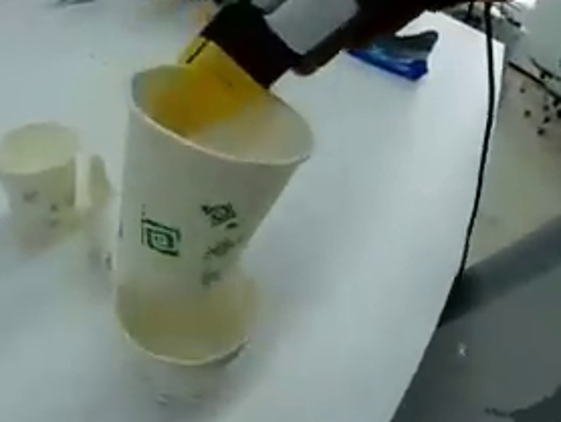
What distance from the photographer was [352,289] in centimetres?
36.6

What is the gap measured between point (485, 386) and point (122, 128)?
0.475m

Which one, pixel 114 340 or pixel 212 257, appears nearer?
pixel 212 257

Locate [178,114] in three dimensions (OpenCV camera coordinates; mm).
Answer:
(-40, -39, 166)

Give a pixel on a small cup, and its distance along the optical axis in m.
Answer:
[39,174], 0.267 m

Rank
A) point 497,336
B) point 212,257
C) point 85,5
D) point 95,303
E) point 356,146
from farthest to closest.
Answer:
point 85,5, point 356,146, point 497,336, point 95,303, point 212,257

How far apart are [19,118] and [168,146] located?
0.432m

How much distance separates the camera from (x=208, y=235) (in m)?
0.154

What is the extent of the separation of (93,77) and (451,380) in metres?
0.583

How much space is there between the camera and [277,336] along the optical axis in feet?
1.024

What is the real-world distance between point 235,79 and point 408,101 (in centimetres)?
63.1

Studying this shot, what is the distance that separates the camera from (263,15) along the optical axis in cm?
14.7

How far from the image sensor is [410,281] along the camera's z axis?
391 millimetres

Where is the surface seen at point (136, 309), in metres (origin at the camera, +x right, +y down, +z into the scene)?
(-0.064, 0.045, 0.181)

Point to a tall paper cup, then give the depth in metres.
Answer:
[196, 225], 0.149 metres

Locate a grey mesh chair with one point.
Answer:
[549,366]

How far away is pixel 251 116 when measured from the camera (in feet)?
0.562

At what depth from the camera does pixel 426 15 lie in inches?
60.18

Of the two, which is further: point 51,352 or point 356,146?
point 356,146

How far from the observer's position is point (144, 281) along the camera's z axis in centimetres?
17.1
